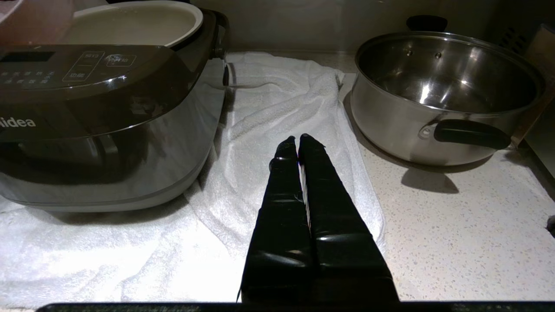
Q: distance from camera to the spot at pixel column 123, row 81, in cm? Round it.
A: The range from the camera to the spot at pixel column 123, row 81 is 22 cm.
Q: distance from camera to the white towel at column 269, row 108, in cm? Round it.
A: The range from the camera to the white towel at column 269, row 108 is 49 cm.
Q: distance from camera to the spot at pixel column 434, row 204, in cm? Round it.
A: The range from the camera to the spot at pixel column 434, row 204 is 38 cm.
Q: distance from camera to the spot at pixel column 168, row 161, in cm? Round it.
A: The range from the camera to the spot at pixel column 168, row 161 is 28 cm.
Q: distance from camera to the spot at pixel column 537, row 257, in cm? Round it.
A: The range from the camera to the spot at pixel column 537, row 257 is 32 cm.
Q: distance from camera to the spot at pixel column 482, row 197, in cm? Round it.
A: The range from the camera to the spot at pixel column 482, row 197 is 38 cm.
